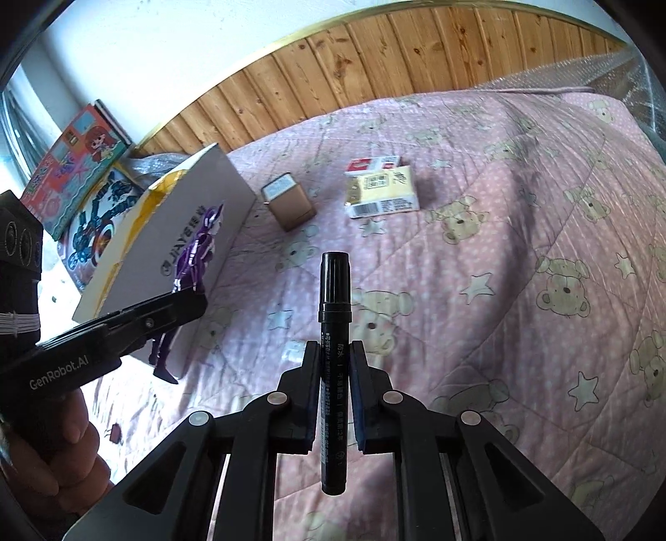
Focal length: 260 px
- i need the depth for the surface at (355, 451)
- 147 millimetres
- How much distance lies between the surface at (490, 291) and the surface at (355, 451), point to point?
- 143 millimetres
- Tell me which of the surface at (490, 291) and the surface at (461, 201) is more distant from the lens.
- The surface at (461, 201)
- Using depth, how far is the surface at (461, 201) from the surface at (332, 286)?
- 189 millimetres
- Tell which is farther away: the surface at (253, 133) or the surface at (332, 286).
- The surface at (253, 133)
